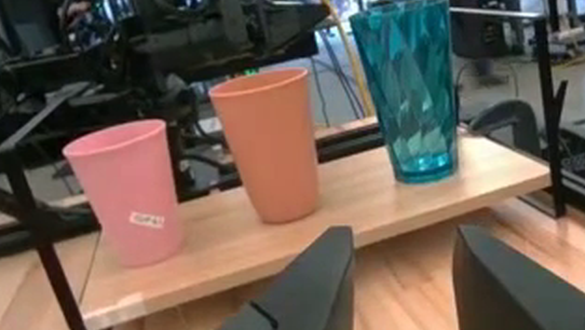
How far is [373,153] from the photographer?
649 mm

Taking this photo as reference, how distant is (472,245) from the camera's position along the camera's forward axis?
3.76 inches

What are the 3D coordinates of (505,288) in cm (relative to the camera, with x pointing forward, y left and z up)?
(7.9, -2.9, -1.6)

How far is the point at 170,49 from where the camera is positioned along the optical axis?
2.201 feet

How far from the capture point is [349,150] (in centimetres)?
82.3

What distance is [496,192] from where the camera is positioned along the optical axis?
1.632 feet

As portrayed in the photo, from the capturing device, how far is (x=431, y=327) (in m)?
0.413

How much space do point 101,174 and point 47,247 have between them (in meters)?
0.070

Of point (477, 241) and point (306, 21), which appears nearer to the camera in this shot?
point (477, 241)

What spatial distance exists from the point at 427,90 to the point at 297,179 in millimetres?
139

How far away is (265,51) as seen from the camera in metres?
0.672

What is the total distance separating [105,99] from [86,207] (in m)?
0.154

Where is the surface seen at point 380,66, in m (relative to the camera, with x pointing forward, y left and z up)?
(0.523, -0.079, 0.087)

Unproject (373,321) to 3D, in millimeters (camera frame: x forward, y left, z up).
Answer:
(436, -60, -113)

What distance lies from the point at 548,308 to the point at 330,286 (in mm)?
28

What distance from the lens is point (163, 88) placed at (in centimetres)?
70.7

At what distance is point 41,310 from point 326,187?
289 millimetres

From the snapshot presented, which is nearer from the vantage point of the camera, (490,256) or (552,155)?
(490,256)

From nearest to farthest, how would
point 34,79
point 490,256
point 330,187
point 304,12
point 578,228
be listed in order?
point 490,256
point 578,228
point 330,187
point 304,12
point 34,79

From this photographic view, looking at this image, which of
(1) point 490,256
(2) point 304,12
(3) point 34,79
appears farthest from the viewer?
(3) point 34,79

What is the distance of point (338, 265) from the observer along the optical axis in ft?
0.286

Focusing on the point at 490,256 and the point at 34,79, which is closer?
the point at 490,256

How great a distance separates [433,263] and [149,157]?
244 mm
